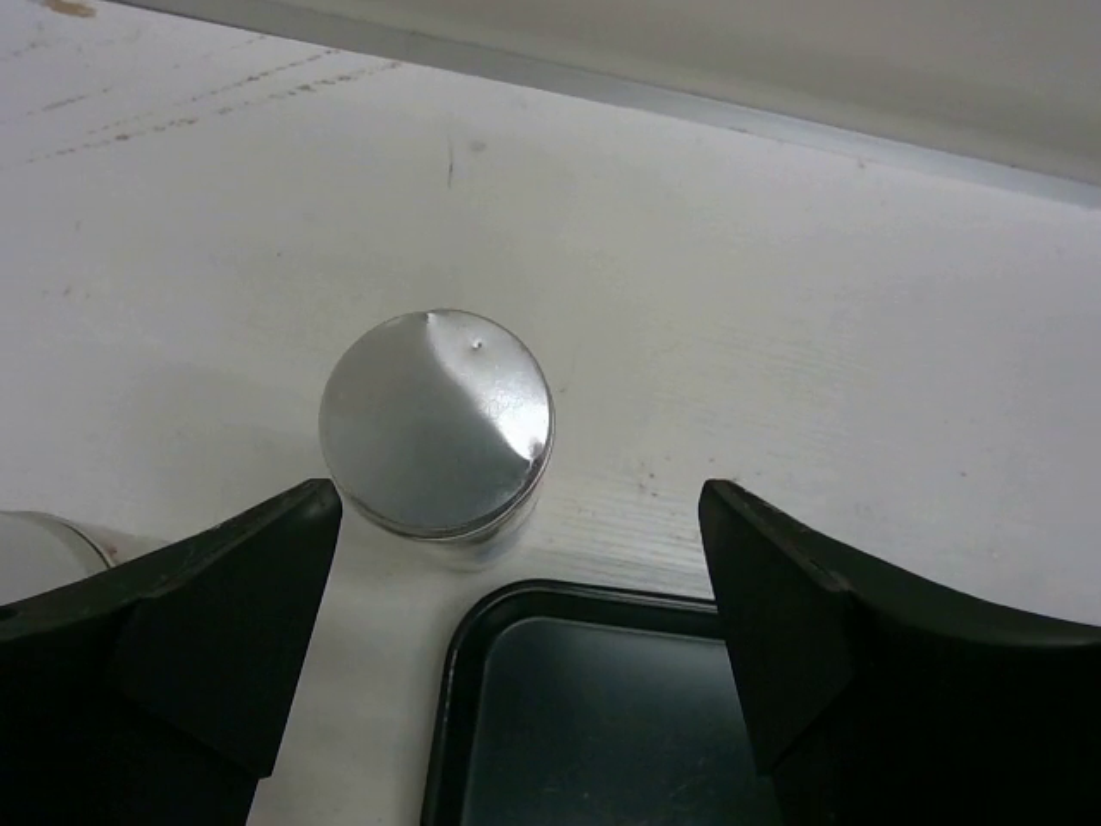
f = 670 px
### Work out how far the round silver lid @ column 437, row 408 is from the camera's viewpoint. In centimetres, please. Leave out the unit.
16.6

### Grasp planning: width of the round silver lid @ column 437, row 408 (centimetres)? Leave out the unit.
5.8

